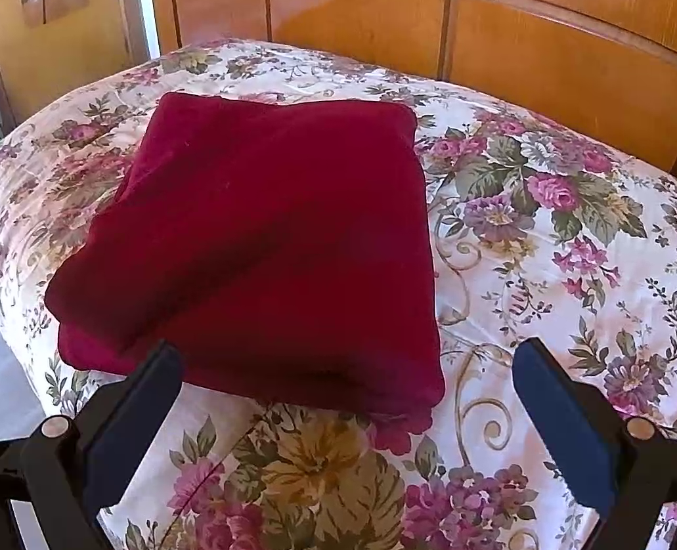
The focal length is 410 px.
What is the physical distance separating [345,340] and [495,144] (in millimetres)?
303

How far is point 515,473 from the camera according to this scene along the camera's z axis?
17.2 cm

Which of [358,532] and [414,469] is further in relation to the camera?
[414,469]

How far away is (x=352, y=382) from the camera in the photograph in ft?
0.584

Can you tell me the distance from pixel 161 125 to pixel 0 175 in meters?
0.284

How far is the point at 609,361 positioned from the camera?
0.697 ft

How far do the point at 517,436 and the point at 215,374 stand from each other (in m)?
0.155

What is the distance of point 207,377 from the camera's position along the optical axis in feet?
0.582

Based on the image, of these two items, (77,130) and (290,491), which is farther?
(77,130)

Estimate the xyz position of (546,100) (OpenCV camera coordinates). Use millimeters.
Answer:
(299, -243, 480)

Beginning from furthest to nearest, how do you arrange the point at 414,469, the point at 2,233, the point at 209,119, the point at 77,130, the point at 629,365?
the point at 77,130, the point at 2,233, the point at 209,119, the point at 629,365, the point at 414,469

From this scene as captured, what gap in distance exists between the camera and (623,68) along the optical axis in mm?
377

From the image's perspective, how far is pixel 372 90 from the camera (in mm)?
450

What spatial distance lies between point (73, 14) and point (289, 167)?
223.5 cm

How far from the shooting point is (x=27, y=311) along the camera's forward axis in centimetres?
25.3

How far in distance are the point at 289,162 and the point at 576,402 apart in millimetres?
204

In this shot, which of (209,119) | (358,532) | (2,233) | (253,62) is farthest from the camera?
(253,62)

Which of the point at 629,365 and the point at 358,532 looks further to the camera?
the point at 629,365

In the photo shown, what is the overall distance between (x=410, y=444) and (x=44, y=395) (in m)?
0.248

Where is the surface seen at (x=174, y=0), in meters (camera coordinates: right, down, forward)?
(-0.446, -0.714, 0.823)

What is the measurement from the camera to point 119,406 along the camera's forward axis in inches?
3.08

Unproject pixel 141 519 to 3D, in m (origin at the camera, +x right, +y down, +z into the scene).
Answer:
(-0.100, 0.129, 0.162)

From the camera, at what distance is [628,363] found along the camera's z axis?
0.210 metres
